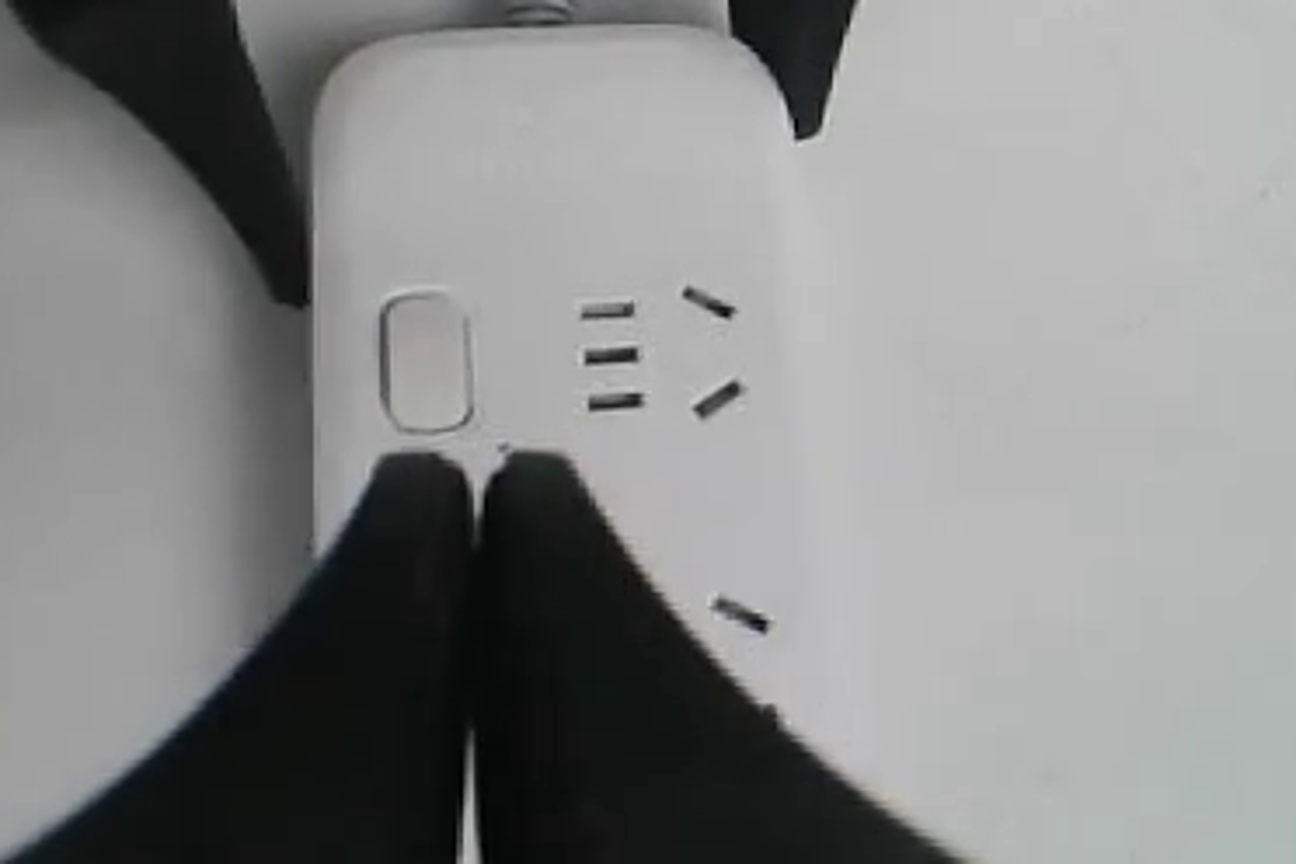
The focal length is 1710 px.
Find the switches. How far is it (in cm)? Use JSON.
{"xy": [426, 360], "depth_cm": 22.8}
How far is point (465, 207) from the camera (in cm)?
23.6
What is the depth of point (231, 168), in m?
0.225
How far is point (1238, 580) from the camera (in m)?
0.251
